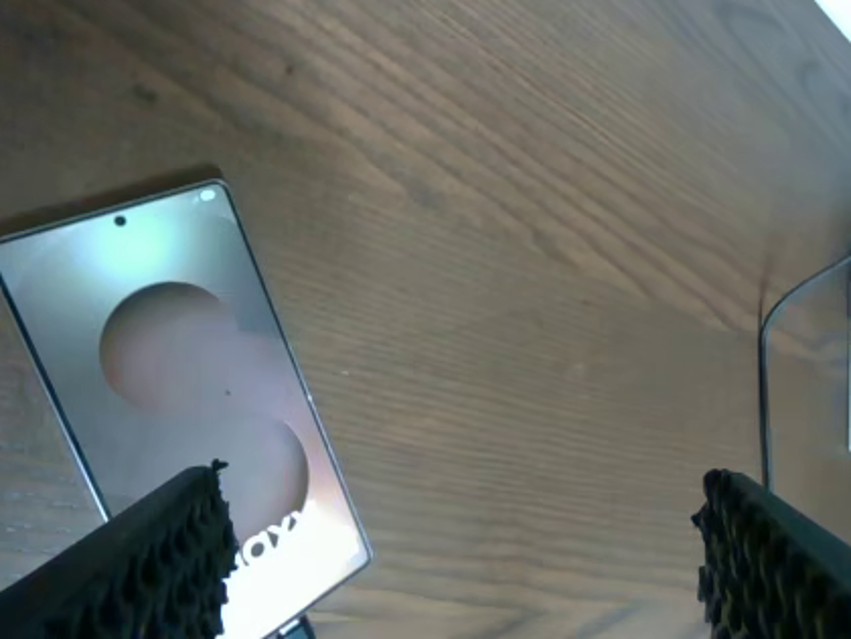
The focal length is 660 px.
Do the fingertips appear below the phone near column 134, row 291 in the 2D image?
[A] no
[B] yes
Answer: B
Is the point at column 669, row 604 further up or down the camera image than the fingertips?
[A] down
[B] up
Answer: A
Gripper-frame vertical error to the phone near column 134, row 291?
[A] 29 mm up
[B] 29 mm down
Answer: B
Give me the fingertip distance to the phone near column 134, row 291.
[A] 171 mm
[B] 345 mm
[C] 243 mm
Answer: A
